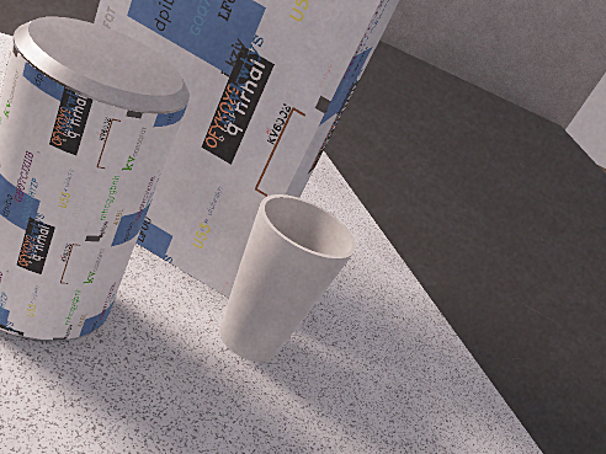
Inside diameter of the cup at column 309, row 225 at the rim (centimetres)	5 cm
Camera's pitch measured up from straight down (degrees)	64°
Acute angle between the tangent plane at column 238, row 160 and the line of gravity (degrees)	0°
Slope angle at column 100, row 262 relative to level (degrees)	90°
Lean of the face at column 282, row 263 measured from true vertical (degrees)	6°
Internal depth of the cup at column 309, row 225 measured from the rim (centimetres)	7 cm
